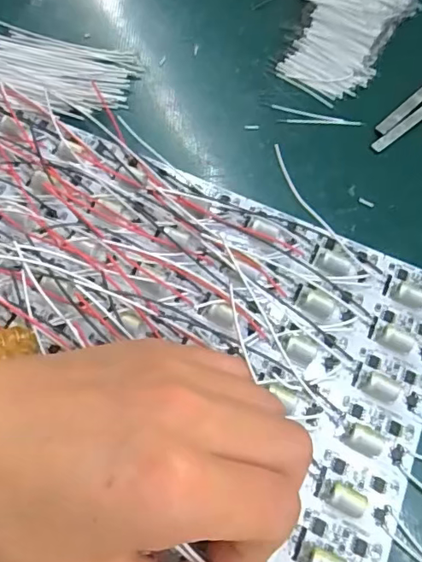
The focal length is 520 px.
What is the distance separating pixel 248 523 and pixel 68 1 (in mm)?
312

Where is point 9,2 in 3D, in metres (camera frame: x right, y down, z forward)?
(-0.125, -0.173, 0.309)

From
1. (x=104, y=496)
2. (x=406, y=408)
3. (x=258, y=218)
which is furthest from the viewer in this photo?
(x=258, y=218)

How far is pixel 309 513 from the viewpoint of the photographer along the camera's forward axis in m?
0.20

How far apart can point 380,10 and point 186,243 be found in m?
0.20

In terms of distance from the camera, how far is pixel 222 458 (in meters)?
0.14

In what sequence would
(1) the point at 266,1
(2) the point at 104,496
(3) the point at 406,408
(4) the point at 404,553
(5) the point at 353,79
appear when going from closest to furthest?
(2) the point at 104,496 < (4) the point at 404,553 < (3) the point at 406,408 < (5) the point at 353,79 < (1) the point at 266,1

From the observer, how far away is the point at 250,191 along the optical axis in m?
0.26

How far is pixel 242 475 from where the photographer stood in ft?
0.48

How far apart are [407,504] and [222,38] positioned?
0.26m

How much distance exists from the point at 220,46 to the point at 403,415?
225mm

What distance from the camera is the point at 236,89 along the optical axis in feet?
0.95

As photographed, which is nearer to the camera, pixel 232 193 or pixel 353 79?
pixel 232 193

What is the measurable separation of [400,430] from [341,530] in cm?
4.5

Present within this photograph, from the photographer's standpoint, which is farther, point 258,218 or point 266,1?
point 266,1

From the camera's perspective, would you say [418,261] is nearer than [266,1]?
Yes

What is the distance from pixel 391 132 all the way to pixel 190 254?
0.439ft

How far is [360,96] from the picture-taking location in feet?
0.95

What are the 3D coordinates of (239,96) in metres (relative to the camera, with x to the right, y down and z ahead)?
(0.016, -0.104, 0.286)

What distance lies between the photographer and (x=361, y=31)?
296 millimetres

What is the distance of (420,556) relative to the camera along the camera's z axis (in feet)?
0.64

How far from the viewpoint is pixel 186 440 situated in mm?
140

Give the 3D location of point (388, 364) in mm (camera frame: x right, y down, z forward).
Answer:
(75, 35, 223)
